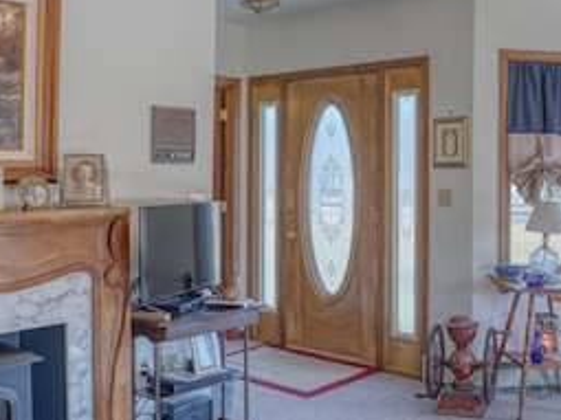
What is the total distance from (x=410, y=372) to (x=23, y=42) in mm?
3116

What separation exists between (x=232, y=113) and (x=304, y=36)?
870 millimetres

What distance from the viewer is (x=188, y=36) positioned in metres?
3.76

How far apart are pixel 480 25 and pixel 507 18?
191 millimetres

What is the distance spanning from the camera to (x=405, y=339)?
4.76m

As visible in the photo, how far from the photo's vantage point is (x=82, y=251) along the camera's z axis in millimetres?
3106

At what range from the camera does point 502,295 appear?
4.32 meters

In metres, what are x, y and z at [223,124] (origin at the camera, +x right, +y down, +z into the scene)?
(-0.43, -0.68, 5.67)

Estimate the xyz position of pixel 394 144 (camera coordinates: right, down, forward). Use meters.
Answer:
(0.80, -0.46, 4.77)

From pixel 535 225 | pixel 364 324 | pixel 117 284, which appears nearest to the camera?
pixel 117 284

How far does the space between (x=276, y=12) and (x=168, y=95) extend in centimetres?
185

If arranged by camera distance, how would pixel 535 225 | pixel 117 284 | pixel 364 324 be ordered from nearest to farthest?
pixel 117 284 < pixel 535 225 < pixel 364 324

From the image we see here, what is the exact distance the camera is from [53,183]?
330cm

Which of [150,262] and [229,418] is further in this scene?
[229,418]

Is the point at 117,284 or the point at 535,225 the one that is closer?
the point at 117,284

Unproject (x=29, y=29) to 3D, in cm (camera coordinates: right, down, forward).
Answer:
(-106, -78, 318)

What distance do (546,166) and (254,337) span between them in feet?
8.98

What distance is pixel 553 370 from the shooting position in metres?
4.26

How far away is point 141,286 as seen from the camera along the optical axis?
3.35 meters

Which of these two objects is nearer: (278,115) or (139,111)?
(139,111)

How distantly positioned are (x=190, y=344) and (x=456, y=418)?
5.01ft

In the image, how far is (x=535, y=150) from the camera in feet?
14.3

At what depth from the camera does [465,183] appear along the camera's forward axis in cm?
434
